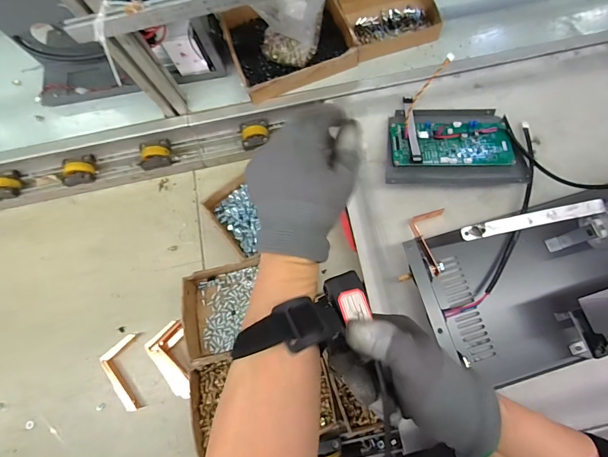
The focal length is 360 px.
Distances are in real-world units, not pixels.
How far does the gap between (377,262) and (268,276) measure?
0.325 m

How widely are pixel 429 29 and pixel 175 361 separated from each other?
77.7cm

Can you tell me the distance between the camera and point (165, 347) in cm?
65.4

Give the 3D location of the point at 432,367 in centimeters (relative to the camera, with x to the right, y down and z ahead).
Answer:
(9.3, 9.9, 25.3)

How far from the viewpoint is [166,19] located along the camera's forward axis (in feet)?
1.462

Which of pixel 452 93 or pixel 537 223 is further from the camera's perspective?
pixel 452 93

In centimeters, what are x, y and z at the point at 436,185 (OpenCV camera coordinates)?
(22.8, -7.4, 58.7)

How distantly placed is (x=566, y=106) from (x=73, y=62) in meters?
0.937

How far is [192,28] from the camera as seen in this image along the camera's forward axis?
57.1 cm

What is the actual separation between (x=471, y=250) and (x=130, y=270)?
2.035ft

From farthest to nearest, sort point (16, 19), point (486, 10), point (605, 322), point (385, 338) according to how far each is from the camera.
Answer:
point (486, 10) > point (16, 19) > point (605, 322) > point (385, 338)

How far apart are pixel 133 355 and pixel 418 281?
20.20 inches

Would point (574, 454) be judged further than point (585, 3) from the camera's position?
No

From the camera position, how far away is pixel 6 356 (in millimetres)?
720

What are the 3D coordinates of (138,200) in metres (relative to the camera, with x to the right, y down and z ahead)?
(-0.329, -0.059, 0.744)

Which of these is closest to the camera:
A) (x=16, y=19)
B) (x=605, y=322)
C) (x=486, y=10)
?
(x=605, y=322)

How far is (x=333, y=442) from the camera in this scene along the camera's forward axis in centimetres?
55.4

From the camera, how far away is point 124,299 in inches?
27.77

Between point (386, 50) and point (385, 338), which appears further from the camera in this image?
point (386, 50)

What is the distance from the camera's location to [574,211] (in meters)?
0.440

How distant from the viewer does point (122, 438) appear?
642 millimetres

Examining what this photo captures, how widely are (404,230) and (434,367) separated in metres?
0.351

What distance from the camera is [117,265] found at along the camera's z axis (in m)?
0.719
